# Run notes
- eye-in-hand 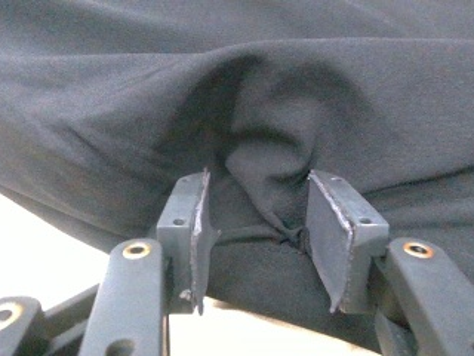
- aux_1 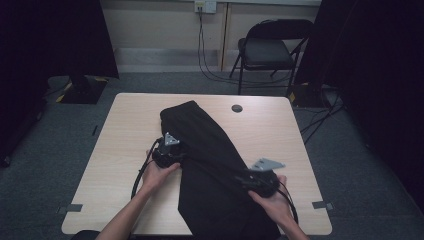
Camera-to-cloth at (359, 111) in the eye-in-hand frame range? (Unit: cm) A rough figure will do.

12 centimetres

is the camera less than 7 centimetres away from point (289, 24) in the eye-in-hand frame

No

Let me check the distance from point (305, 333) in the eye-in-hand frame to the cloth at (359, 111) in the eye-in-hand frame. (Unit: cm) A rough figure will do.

8 centimetres

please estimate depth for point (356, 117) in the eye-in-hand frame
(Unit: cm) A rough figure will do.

12 centimetres

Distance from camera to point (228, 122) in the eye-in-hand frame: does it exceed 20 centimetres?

No

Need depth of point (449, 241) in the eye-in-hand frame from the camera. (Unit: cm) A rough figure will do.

11 centimetres

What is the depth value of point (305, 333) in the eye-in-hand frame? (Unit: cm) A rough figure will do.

10 centimetres

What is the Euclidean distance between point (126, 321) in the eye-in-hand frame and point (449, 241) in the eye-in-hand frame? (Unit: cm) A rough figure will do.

11 centimetres

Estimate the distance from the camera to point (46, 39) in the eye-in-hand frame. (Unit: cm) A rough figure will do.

16 centimetres

